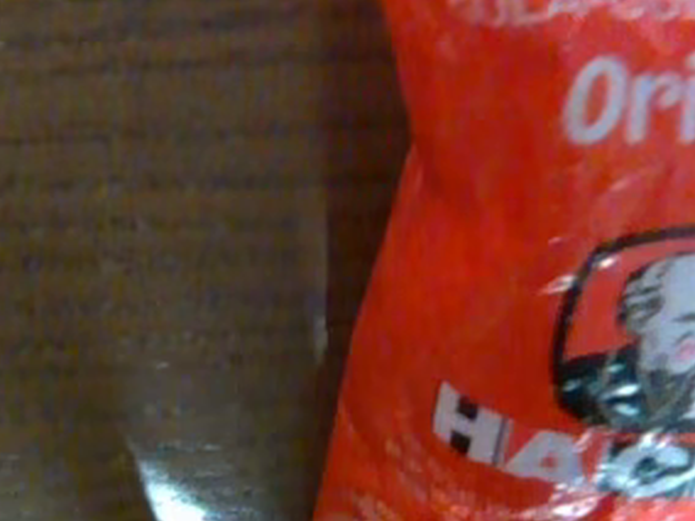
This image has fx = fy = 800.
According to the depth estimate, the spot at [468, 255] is 2.8 in from the camera.
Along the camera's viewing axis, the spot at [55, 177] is 2.9 in out.
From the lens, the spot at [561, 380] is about 2.9 in away.
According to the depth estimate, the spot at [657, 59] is 2.6 in from the camera.
